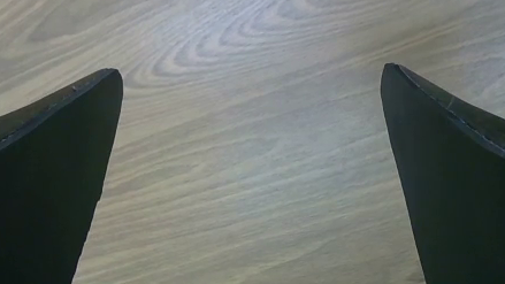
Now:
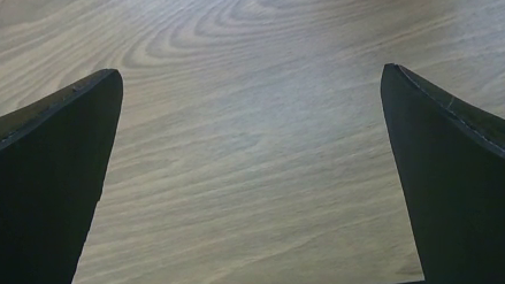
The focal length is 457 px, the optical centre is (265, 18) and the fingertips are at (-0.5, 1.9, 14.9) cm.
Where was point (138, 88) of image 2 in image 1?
[164, 96]
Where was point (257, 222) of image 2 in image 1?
[271, 227]
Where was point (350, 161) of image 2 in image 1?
[361, 164]
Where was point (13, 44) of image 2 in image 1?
[53, 55]
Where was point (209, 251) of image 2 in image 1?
[225, 257]
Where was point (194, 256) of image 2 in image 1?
[211, 264]
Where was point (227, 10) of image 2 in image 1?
[249, 22]
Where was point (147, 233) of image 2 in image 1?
[166, 240]
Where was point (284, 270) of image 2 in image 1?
[297, 278]
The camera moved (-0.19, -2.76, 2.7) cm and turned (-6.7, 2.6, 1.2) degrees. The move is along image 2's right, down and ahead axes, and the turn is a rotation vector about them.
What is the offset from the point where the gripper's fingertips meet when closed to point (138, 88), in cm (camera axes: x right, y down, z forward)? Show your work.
Same point in image 1: (164, 96)
Lens distortion: small
Corrected for the turn = (164, 96) rotated by (6.7, -2.6, -1.2) degrees = (145, 45)
Parallax in y = 45 − 88 = -43 px
Pixels from centre = 45 − 18 = 27 px
Depth = (focal length × move down − pixels from centre × move ahead) ÷ parallax = (457 × (-2.76) − 27 × 2.7) ÷ (-43) = (-1261.32 − 72.9) ÷ (-43) = -1334.22 ÷ (-43) = 31.0 cm
Right of the camera = (x − centre x) × depth ÷ focal length = (138 − 265) × 31.0 ÷ 457 = -8.6 cm
Down from the camera = (y − centre y) × depth ÷ focal length = (88 − 18) × 31.0 ÷ 457 = 4.7 cm
Offset = (right, down, depth) − fingertips = (-8.6, 4.7, 31.0) − (-0.5, 1.9, 14.9) = (-8.1, 2.8, 16.1) cm
Would closing now pinch that exact spot? no
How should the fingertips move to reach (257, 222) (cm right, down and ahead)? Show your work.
Same point in image 1: (271, 227)
Lens distortion: small
Corrected for the turn = (271, 227) rotated by (6.7, -2.6, -1.2) degrees = (254, 165)
Parallax in y = 165 − 222 = -57 px
Pixels from centre = 165 − 18 = 147 px
Depth = (focal length × move down − pixels from centre × move ahead) ÷ parallax = (457 × (-2.76) − 147 × 2.7) ÷ (-57) = (-1261.32 − 396.9) ÷ (-57) = -1658.22 ÷ (-57) = 29.1 cm
Right of the camera = (x − centre x) × depth ÷ focal length = (257 − 265) × 29.1 ÷ 457 = -0.5 cm
Down from the camera = (y − centre y) × depth ÷ focal length = (222 − 18) × 29.1 ÷ 457 = 13.0 cm
Offset = (right, down, depth) − fingertips = (-0.5, 13.0, 29.1) − (-0.5, 1.9, 14.9) = (0.0, 11.1, 14.2) cm
Would closing now pinch that exact spot? no
